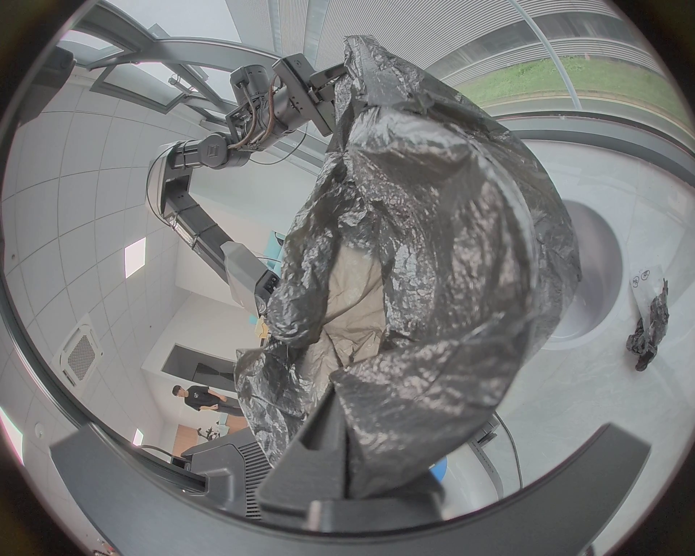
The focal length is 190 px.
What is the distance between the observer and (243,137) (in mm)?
213

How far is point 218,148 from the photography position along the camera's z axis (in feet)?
0.691

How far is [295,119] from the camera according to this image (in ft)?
0.615

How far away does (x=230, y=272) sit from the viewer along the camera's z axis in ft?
1.174

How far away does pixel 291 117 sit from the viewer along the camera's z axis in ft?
0.602

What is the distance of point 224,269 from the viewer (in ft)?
1.181

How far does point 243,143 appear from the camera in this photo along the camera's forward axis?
21.0cm

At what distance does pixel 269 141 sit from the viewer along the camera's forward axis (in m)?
0.219

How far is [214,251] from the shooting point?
1.155 feet
